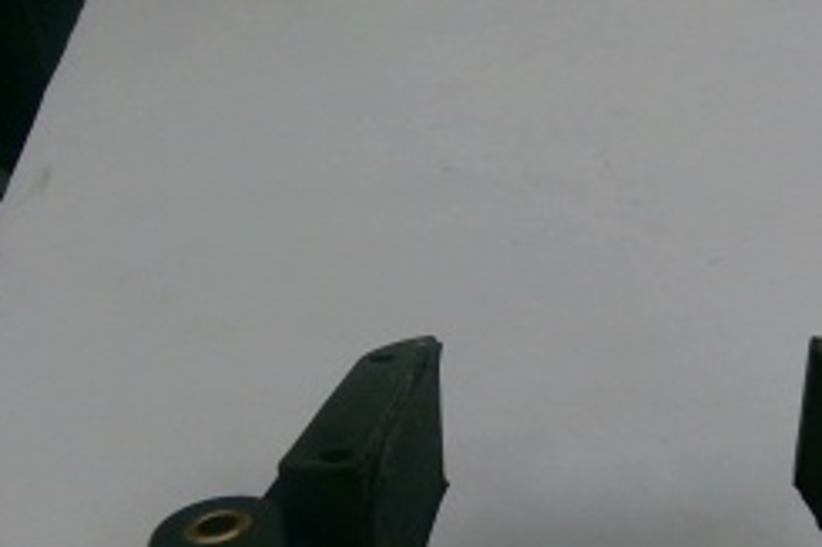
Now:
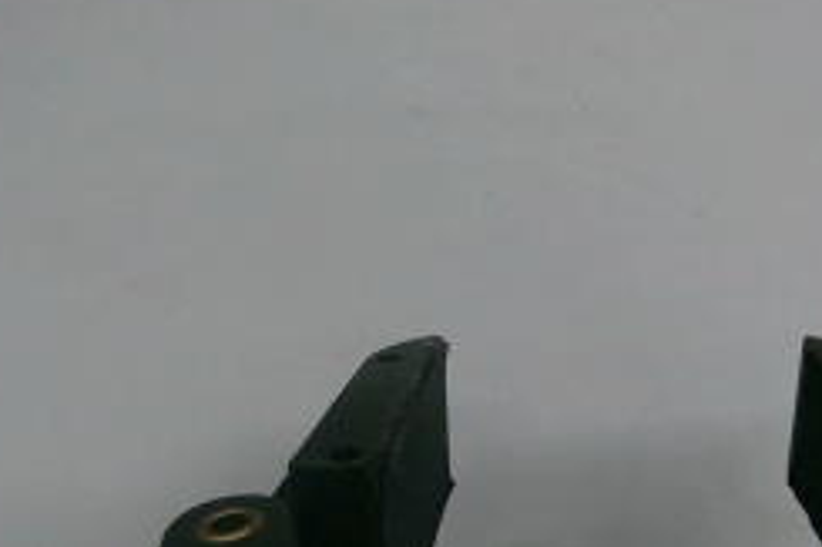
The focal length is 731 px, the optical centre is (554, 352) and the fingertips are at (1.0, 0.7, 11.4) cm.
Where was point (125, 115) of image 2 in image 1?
[184, 176]
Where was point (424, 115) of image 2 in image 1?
[453, 173]
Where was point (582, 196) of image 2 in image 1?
[600, 245]
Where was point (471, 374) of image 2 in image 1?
[491, 407]
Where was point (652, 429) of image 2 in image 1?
[667, 459]
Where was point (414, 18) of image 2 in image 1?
[448, 86]
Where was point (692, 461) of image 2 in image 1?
[705, 489]
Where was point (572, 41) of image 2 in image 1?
[594, 104]
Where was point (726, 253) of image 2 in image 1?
[739, 296]
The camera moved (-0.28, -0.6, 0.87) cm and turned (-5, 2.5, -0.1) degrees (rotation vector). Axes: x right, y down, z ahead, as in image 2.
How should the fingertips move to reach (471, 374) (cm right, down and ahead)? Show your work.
Match in image 1: (491, 407)
Lens distortion: small
Without the rotation = (491, 407) rotated by (5, -2.5, 0.1) degrees = (459, 343)
Parallax in y = 343 - 374 = -31 px
Pixels from centre = 343 - 352 = -9 px
Depth = (focal length × move down - pixels from centre × move ahead) / parallax = (731 × (-0.6) - (-9) × 0.87) / (-31) = (-438.6 - (-7.83)) / (-31) = -430.77 / (-31) = 13.9 cm
Right of the camera = (x - centre x) × depth / focal length = (471 - 554) × 13.9 / 731 = -1.6 cm
Down from the camera = (y - centre y) × depth / focal length = (374 - 352) × 13.9 / 731 = 0.4 cm
From the fingertips = (right, down, depth) - fingertips = (-1.6, 0.4, 13.9) - (1.0, 0.7, 11.4) = (-2.6, -0.3, 2.5) cm
Between the fingers? no
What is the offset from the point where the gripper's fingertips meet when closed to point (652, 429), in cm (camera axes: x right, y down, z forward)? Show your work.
Match in image 1: (667, 459)
Lens distortion: small
Without the rotation = (667, 459) rotated by (5, -2.5, 0.1) degrees = (634, 394)
Parallax in y = 394 - 429 = -35 px
Pixels from centre = 394 - 352 = 42 px
Depth = (focal length × move down - pixels from centre × move ahead) / parallax = (731 × (-0.6) - 42 × 0.87) / (-35) = (-438.6 - 36.54) / (-35) = -475.14 / (-35) = 13.6 cm
Right of the camera = (x - centre x) × depth / focal length = (652 - 554) × 13.6 / 731 = 1.8 cm
Down from the camera = (y - centre y) × depth / focal length = (429 - 352) × 13.6 / 731 = 1.4 cm
From the fingertips = (right, down, depth) - fingertips = (1.8, 1.4, 13.6) - (1.0, 0.7, 11.4) = (0.8, 0.7, 2.2) cm
Between the fingers? no
